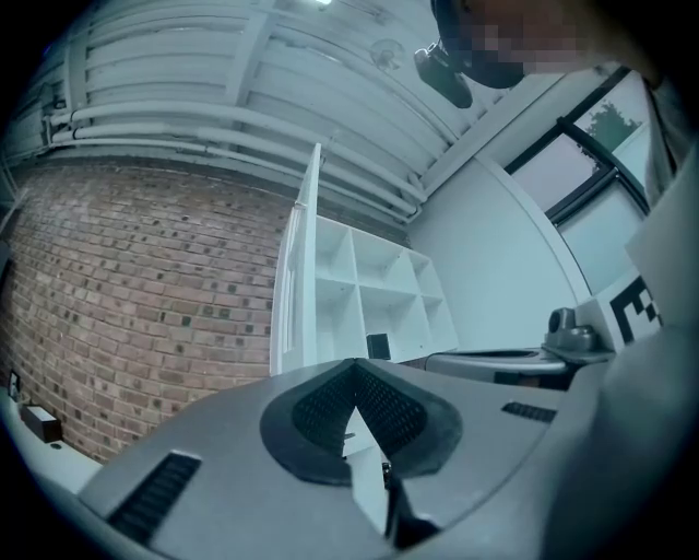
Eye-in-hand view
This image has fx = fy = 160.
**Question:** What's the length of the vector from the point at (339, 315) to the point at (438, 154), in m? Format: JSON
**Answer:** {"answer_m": 1.752}

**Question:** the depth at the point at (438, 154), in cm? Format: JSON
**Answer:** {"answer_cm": 128.8}

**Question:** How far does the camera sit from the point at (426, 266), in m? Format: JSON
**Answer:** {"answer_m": 1.134}

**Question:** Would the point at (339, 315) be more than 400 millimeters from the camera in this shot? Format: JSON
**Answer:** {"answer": true}

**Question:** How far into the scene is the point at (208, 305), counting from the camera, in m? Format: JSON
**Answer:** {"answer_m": 0.567}

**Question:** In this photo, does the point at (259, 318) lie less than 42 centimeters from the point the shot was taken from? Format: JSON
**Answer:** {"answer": false}

